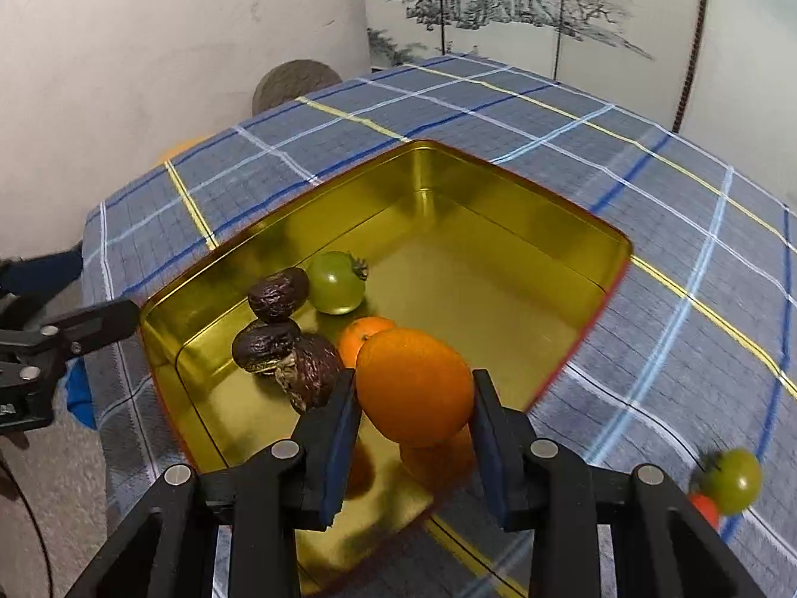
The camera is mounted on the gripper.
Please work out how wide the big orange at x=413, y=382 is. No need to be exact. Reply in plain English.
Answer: roughly 3 cm
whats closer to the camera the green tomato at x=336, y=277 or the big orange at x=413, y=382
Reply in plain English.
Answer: The big orange is nearer the lens.
